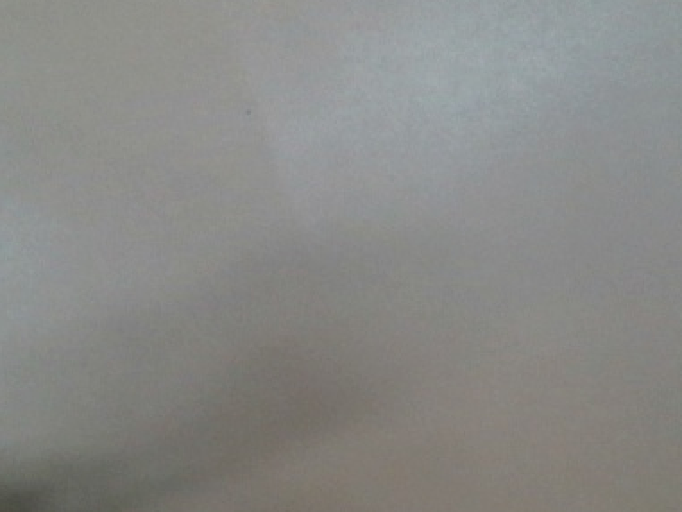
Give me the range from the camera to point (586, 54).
54.2 centimetres.
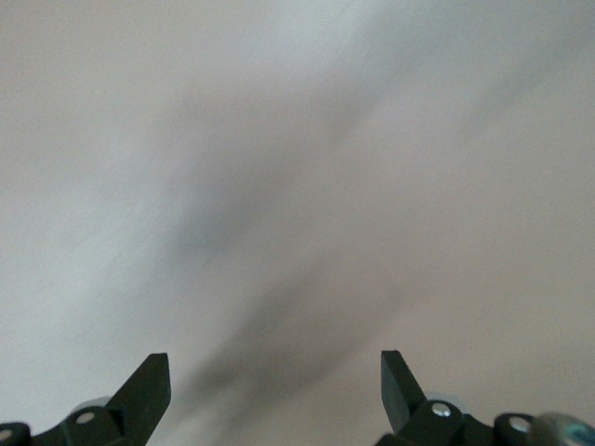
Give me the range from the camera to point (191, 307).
34.3 centimetres.
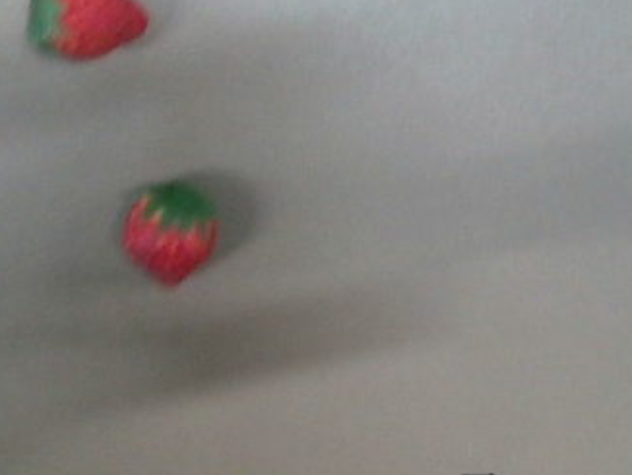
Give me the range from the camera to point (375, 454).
31.3 centimetres.
